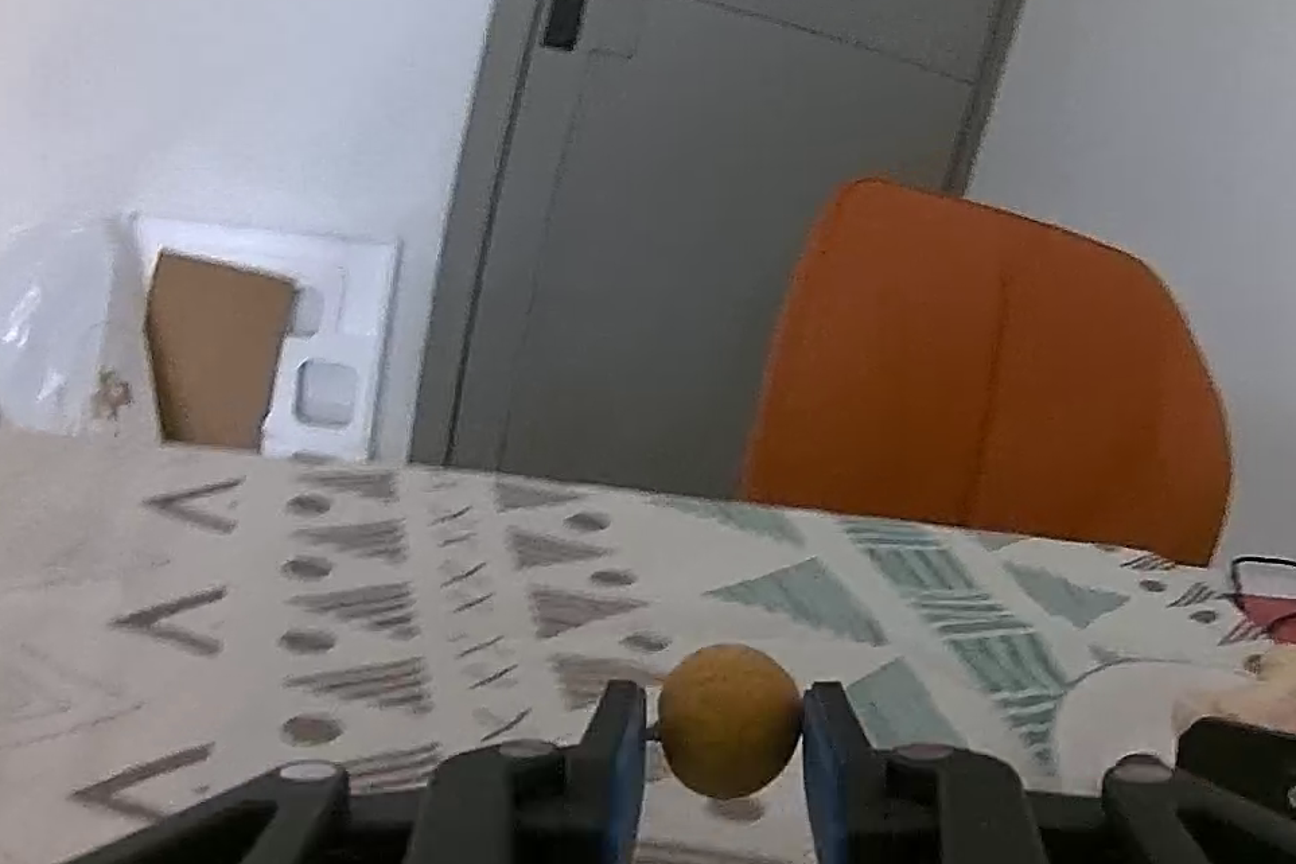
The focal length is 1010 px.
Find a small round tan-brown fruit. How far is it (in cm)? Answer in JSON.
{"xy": [730, 717], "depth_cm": 14.3}
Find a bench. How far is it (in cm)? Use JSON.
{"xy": [2, 650], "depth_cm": 26.2}
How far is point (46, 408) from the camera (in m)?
1.214
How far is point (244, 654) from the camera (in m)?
0.304
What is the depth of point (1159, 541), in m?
0.835
